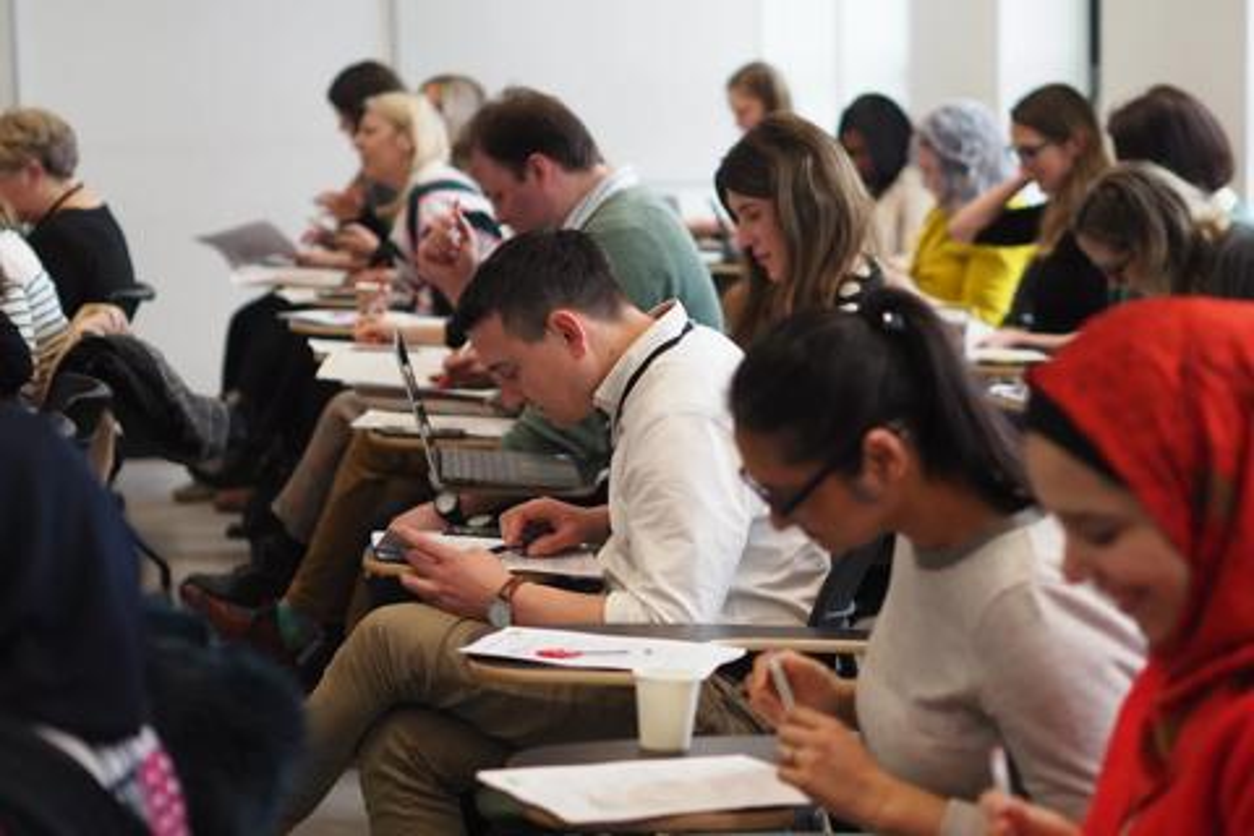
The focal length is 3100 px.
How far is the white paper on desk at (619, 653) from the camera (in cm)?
402.2
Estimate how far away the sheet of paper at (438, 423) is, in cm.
661.5
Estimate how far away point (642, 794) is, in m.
3.33
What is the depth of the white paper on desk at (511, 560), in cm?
499.1
